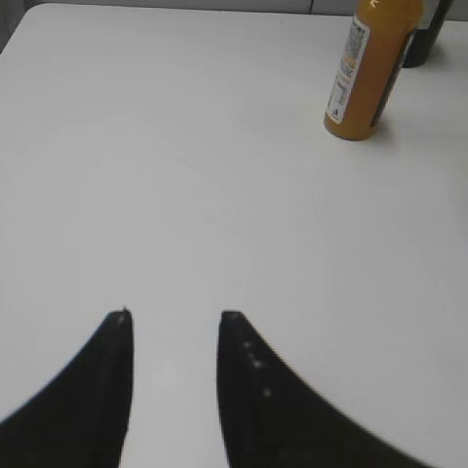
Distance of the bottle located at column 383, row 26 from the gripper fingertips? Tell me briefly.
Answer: 39.1 centimetres, roughly.
